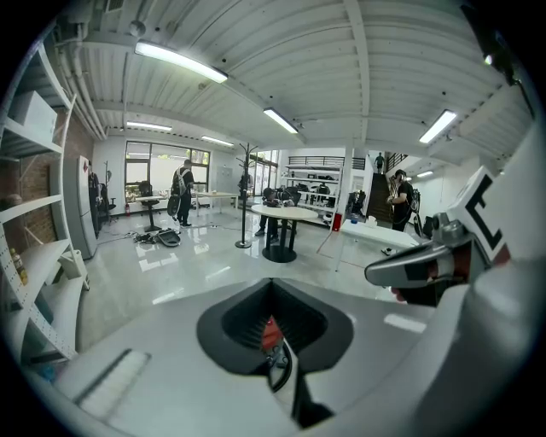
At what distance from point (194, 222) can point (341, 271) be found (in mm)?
3343

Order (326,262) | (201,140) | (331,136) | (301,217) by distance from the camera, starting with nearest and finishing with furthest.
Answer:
(301,217), (326,262), (331,136), (201,140)

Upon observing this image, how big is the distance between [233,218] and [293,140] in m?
3.230

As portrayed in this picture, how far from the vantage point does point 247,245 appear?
84.06 inches

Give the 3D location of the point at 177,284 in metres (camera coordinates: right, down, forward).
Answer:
(-0.975, 0.670, 1.085)

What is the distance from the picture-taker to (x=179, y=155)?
401.9 centimetres

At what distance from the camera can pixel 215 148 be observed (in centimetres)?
470.4

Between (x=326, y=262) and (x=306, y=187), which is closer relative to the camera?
(x=326, y=262)

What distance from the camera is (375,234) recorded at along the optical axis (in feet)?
3.166

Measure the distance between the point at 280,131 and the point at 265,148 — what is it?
1.336 metres

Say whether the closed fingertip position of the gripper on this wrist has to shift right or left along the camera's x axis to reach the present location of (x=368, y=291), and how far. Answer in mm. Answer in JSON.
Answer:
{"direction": "right", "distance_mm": 1126}

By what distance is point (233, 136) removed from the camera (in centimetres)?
355.7

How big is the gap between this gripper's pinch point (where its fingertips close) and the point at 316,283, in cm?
149.6

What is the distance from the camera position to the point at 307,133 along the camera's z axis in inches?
126.75

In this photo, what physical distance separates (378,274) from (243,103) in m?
3.189

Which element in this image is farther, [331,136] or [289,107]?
[331,136]

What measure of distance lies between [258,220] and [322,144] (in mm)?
3036

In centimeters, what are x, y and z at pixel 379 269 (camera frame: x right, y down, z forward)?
(12.7, 5.8, 12.1)

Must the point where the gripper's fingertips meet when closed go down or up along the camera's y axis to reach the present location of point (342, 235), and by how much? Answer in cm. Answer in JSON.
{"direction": "down", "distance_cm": 8.0}

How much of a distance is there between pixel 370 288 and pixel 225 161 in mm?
6104

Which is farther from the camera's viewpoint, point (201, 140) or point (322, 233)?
point (201, 140)

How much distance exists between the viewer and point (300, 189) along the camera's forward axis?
3755 millimetres

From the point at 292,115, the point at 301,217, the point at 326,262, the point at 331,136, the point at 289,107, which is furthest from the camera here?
the point at 331,136

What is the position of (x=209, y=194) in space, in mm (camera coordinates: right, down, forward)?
(-1628, -686, 3145)

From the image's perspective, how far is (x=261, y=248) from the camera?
6.900 feet

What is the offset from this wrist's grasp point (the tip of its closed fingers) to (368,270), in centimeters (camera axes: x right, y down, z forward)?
(11.5, 1.0, 2.4)

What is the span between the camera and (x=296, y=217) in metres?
1.416
